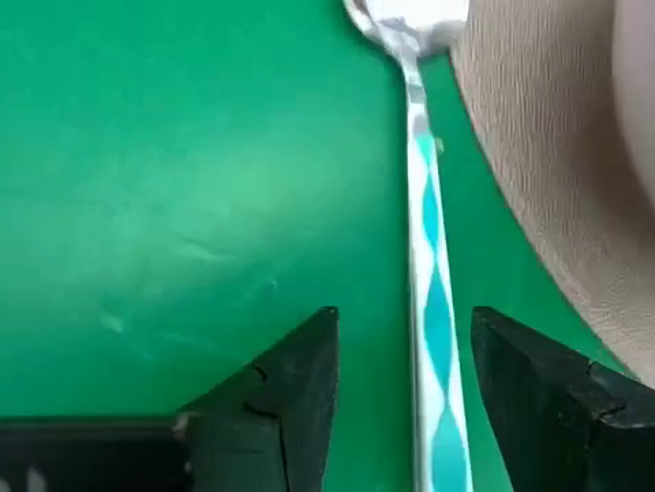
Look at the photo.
Give the straight-line distance between the spoon at pixel x=427, y=234 and the tool tip. No need to be exact. Don't use digits.

twenty-nine millimetres

